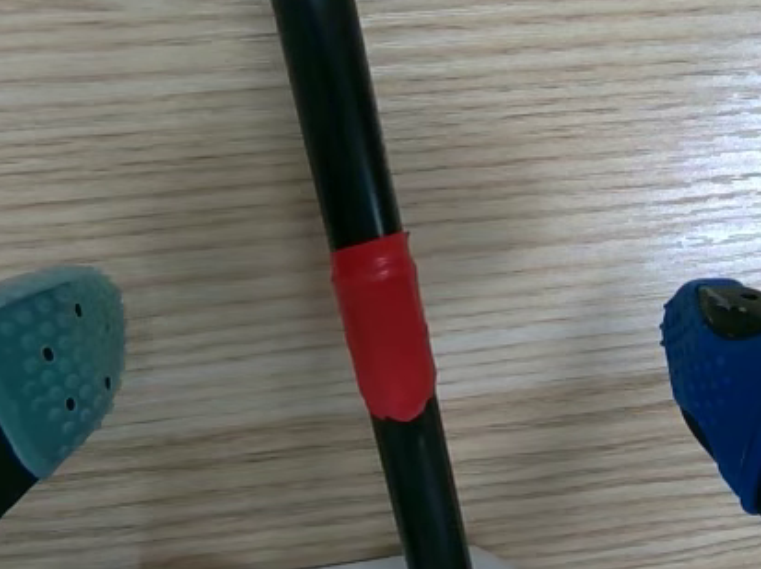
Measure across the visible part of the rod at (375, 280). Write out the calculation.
Physical span ≈ 1.3 cm
Edge pixels: (336, 289), (415, 271)
Span in pixels = √((415 - 336)² + (289 - 271)²) = 81 px
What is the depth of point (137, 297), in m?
0.137
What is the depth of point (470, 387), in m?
0.160
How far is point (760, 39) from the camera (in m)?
0.144
